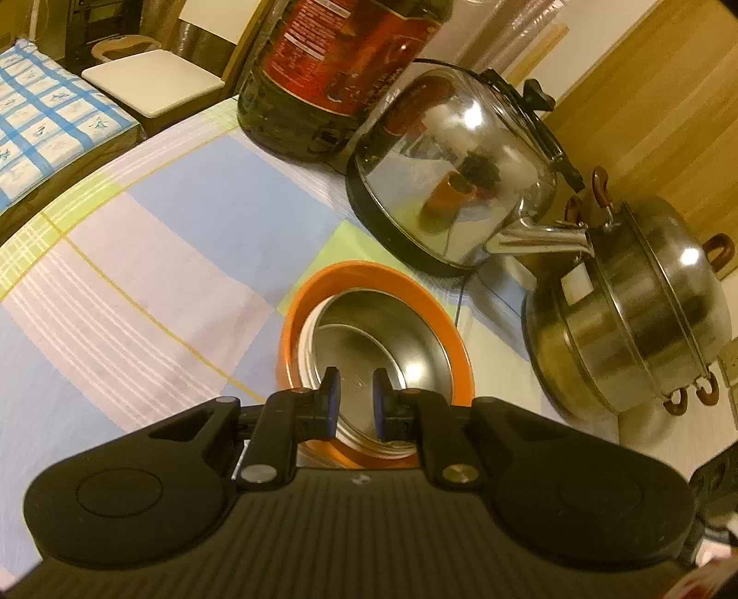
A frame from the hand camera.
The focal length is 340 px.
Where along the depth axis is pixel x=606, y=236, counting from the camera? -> I'd say 0.346 metres.
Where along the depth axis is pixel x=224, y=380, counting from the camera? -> I'd say 0.218 metres.
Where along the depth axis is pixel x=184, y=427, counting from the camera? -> I'd say 0.077 metres.
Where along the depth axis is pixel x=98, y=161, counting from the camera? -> I'd say 0.571 metres.
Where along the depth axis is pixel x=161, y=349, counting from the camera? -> I'd say 0.202 metres.
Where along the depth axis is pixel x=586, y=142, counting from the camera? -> I'd say 0.383 metres.
